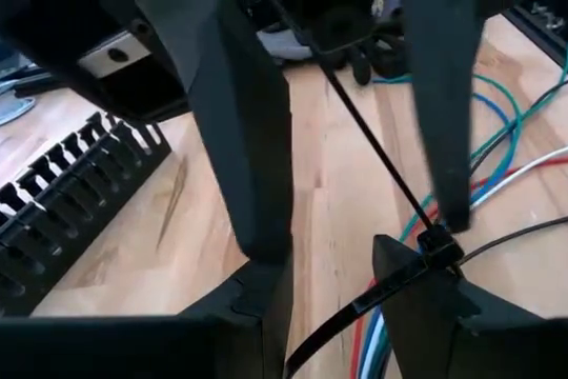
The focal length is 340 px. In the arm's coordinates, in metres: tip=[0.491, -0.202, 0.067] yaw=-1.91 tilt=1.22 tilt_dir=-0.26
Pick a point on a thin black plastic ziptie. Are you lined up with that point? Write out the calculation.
Thin black plastic ziptie: at (413, 270)
Going straight down, the gripper lands at: (358, 343)
Offset right in the image ≈ 0.019 m
Offset up in the image ≈ -0.022 m (as if seen from straight overhead; perspective puts the point's pixel above the landing spot)
Image right, in the arm's axes = (cos(yaw), sin(yaw)) = (cos(-1.91), sin(-1.91)) = (-0.333, -0.943)
Image up, in the arm's axes = (-sin(yaw), cos(yaw)) = (0.943, -0.333)
Move = offset right * image right + offset up * image up = 0.019 * (-0.333, -0.943) + (-0.022) * (0.943, -0.333) = (-0.027, -0.011) m
Goal = tip + move = (0.491, -0.202) + (-0.027, -0.011) = (0.464, -0.213) m
Length of the move = sqrt((-0.027)^2 + (-0.011)^2) = 0.029 m
Lined up (within 0.02 m)? 0.029 >= 0.02, so no
